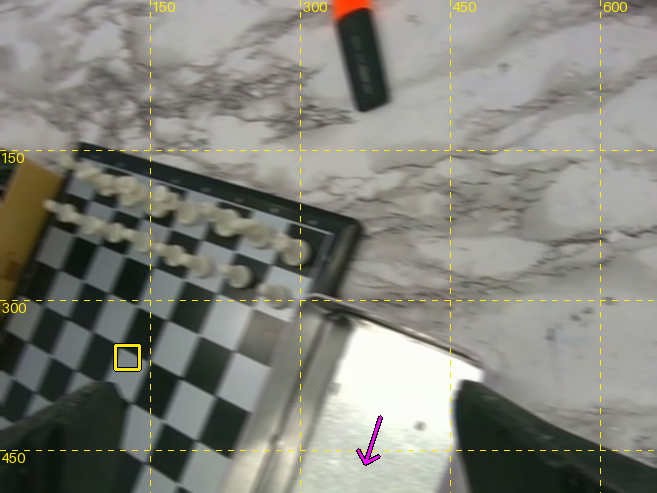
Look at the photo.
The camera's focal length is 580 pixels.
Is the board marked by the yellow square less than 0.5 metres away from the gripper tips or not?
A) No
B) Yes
B
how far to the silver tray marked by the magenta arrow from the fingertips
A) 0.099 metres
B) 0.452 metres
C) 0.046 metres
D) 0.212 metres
D
